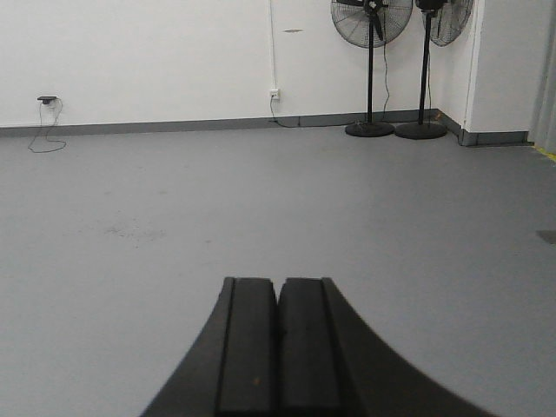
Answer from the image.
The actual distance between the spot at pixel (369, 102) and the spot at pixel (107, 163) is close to 6.9 feet.
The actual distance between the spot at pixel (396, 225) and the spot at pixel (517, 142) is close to 5.0 feet.
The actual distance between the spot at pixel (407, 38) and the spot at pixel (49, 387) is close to 10.9 feet.
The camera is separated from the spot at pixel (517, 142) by 9.9 feet.
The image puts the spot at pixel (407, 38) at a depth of 11.4 feet.
